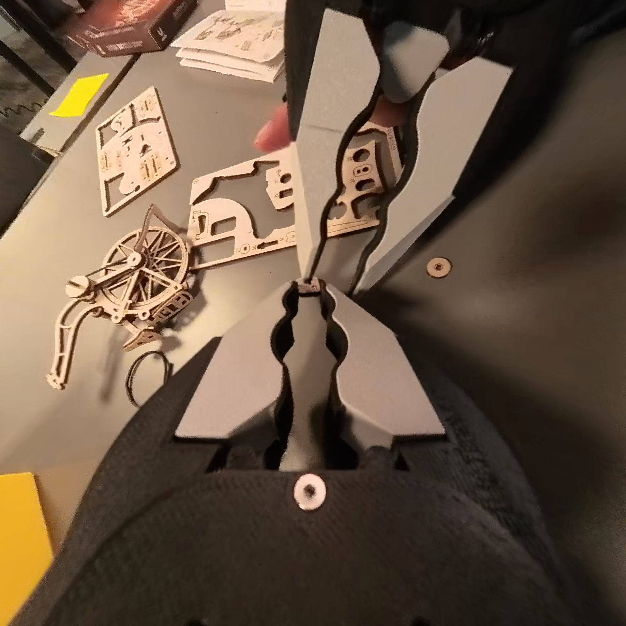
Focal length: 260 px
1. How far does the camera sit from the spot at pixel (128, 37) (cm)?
Roughly 34.9 cm.
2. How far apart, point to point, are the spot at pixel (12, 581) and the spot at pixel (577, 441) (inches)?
Best guess: 10.9 in.
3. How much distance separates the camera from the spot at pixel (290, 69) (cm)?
It's about 9.8 cm away.
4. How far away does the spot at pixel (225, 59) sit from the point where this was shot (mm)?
About 268 mm.
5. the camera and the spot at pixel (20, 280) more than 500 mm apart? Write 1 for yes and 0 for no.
0
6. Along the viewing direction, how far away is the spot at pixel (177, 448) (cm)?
I'd estimate 6.1 cm.
